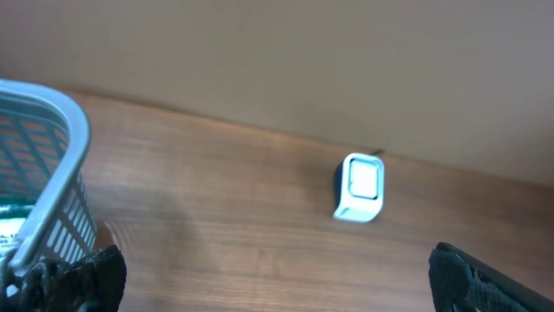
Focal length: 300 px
Of the spot at pixel (485, 279) and the spot at pixel (121, 10), the one farther from the camera is the spot at pixel (121, 10).
A straight line from the spot at pixel (266, 255) to the spot at pixel (485, 279) would be 0.509 metres long.
The distance separating the spot at pixel (16, 5) and the spot at pixel (26, 37) is roughly 0.066 metres.
The camera sees the spot at pixel (266, 255) at a depth of 0.550 metres.
The direct distance between the spot at pixel (121, 10) and the spot at pixel (298, 252) works out to 0.521 metres.
